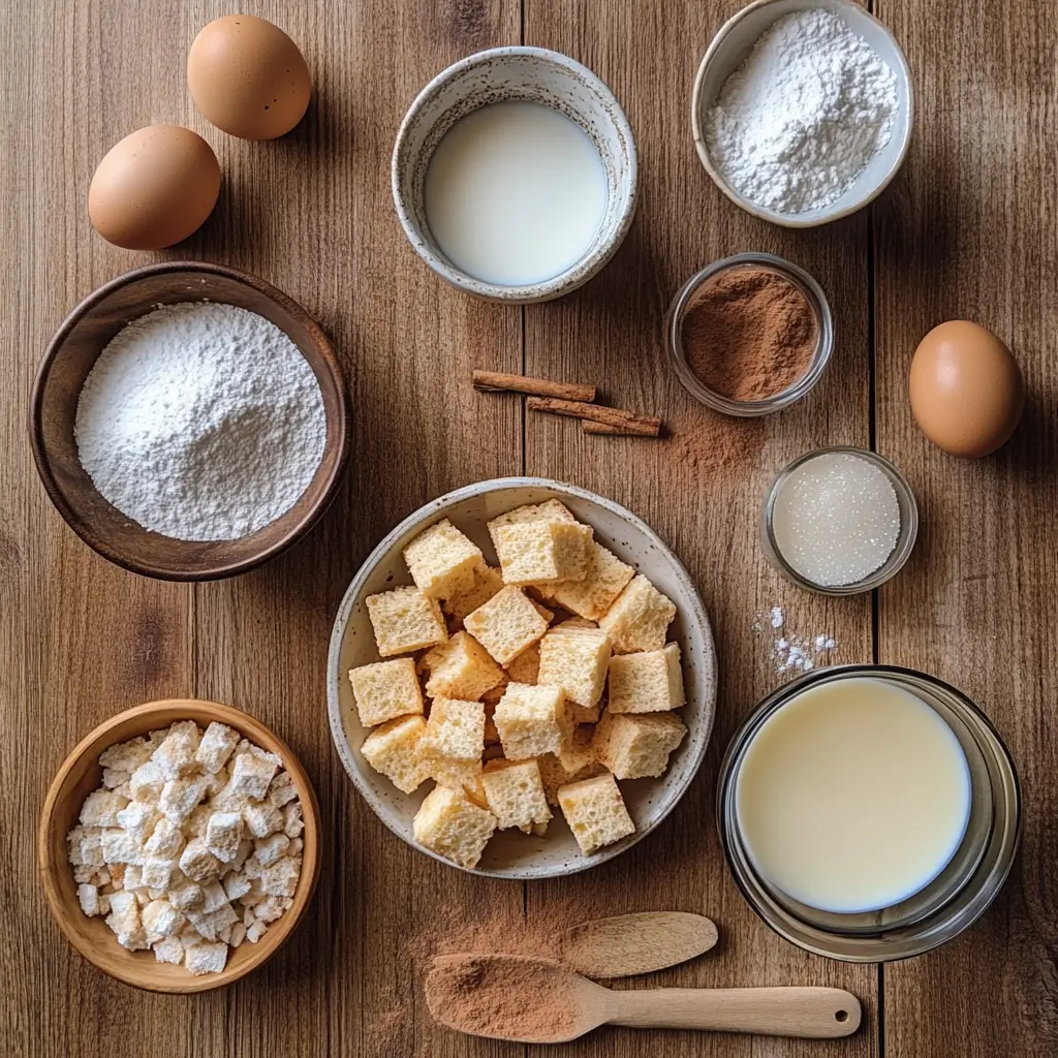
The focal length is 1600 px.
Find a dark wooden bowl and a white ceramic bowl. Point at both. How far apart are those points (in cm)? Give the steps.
Dark wooden bowl: at (64, 410), depth ≈ 66.4 cm
White ceramic bowl: at (473, 522), depth ≈ 68.9 cm
Gap across the image ≈ 17.5 cm
Depth gap = 68.9 - 66.4 = 2.5 cm
Straight-line distance = √(gap across the image² + depth gap²) = √(17.5² + 2.5²) = 17.7 cm
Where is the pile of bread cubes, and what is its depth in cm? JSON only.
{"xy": [521, 684], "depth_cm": 67.4}
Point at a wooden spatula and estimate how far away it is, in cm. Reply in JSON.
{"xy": [591, 1005], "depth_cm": 69.7}
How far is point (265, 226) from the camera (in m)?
0.702
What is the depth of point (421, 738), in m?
0.669
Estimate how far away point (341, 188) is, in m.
0.701
